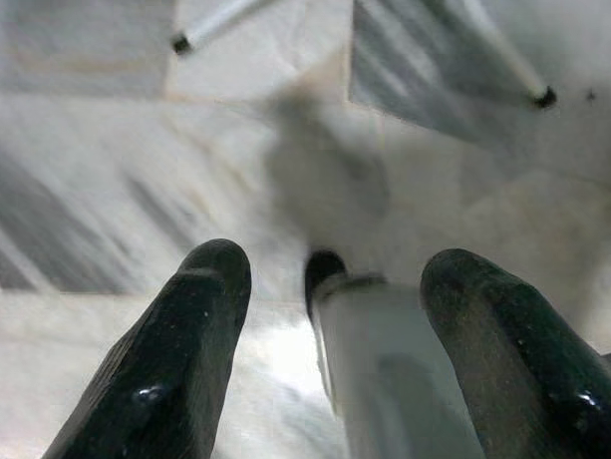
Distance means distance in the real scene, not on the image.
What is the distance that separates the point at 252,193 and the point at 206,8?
0.310 m

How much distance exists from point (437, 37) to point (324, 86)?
0.676 ft

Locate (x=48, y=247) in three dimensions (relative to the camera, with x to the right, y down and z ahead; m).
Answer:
(-0.407, 0.029, 0.643)

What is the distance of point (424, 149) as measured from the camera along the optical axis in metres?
0.657

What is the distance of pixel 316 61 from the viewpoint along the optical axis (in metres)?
0.659

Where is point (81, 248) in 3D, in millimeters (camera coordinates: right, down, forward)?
(-355, 31, 644)

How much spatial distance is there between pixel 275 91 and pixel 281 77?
0.99 inches

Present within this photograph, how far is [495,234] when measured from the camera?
660 millimetres

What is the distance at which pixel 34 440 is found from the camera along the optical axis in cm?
63.3

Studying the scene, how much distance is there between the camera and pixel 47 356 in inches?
25.02

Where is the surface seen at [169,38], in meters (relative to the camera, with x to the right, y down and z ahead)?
(-0.219, -0.309, 0.656)

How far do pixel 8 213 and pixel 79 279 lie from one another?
0.156 m

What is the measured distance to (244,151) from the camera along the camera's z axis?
0.651 m

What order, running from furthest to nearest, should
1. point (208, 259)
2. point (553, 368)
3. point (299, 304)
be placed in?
point (299, 304) > point (208, 259) > point (553, 368)

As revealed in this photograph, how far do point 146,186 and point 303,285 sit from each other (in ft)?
0.972

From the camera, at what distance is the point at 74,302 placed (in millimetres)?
640

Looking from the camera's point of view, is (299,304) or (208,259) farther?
(299,304)

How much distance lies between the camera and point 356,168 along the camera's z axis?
652 mm

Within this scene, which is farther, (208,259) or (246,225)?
(246,225)

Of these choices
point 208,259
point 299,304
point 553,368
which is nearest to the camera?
point 553,368

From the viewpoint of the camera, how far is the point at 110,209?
0.647 m

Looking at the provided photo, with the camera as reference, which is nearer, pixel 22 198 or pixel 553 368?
pixel 553 368

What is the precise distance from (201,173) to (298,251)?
0.652 feet
